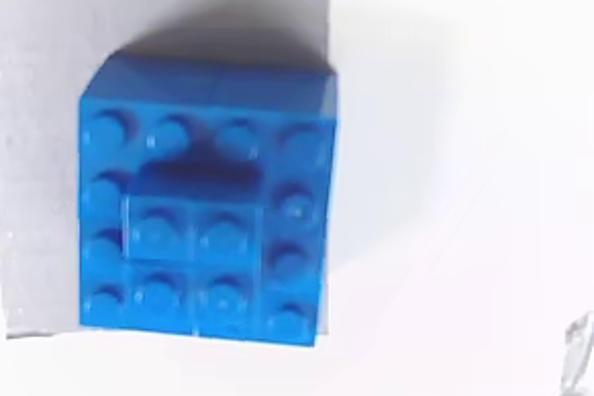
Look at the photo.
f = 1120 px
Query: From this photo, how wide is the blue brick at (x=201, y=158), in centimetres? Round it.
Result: about 3 centimetres
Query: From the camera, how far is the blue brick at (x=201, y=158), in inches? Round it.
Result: about 6 inches
